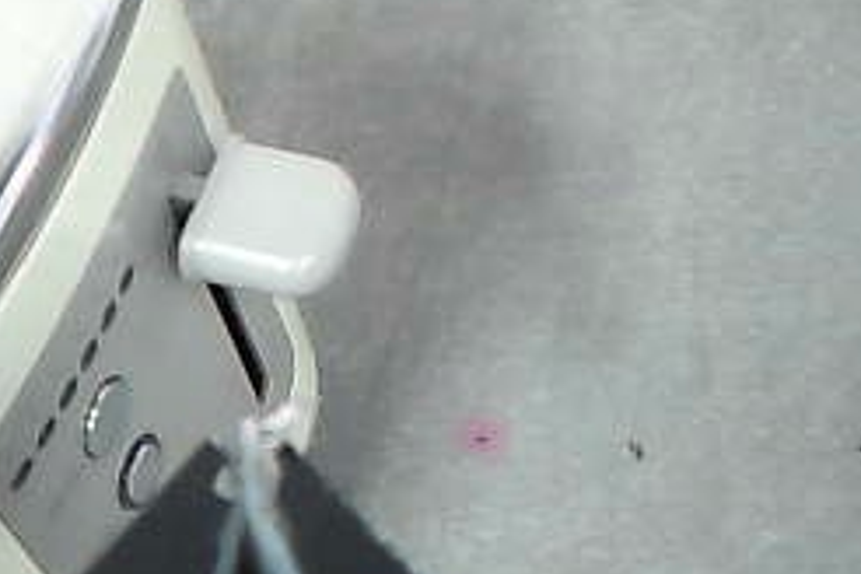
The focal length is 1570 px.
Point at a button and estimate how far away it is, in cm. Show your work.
Location: (274, 215)
Edge pixels: (198, 205), (352, 241)
Size in the image = √((352 - 198)² + (241 - 205)²) = 158 px
Real size ≈ 2.8 cm
Depth = focal length × real size / size in the image = 1570 × 2.8 / 158 = 27.8 cm
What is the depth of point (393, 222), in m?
0.432
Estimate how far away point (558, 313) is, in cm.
40.6
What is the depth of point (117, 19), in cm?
25.5
